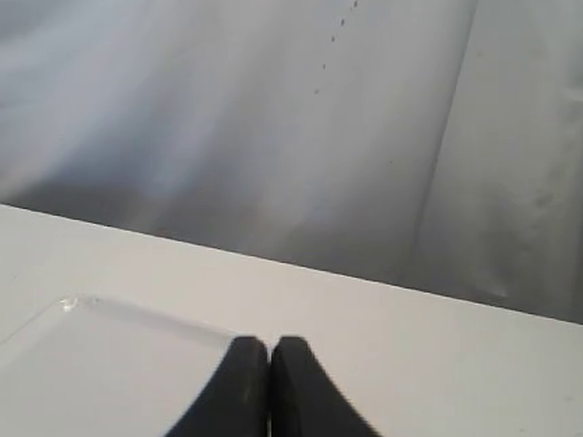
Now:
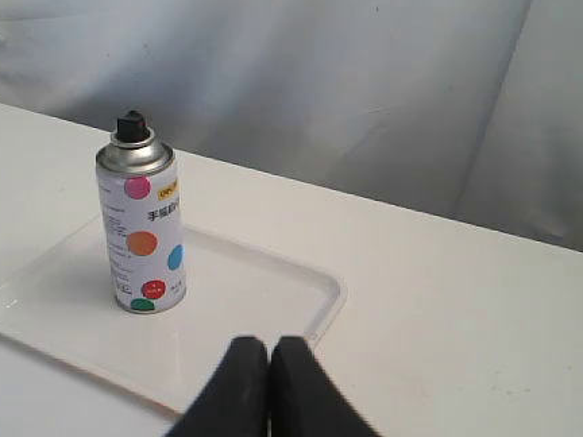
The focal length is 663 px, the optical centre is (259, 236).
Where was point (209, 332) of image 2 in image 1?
[166, 416]
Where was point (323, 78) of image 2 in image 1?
[270, 156]
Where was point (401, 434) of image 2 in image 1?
out of view
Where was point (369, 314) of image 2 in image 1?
hidden
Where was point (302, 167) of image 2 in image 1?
[256, 241]
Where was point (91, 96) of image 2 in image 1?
[44, 181]
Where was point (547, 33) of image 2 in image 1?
[474, 108]
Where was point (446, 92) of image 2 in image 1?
[387, 165]
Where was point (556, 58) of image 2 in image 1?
[485, 131]
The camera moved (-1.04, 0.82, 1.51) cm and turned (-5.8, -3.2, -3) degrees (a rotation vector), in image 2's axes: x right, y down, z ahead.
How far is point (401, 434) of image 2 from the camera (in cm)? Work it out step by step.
In image 1: out of view, so can't triangulate
Depth by eye ≈ 45.6 cm
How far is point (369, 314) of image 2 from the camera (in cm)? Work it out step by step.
In image 1: hidden, so can't triangulate
Depth by eye ≈ 55.6 cm
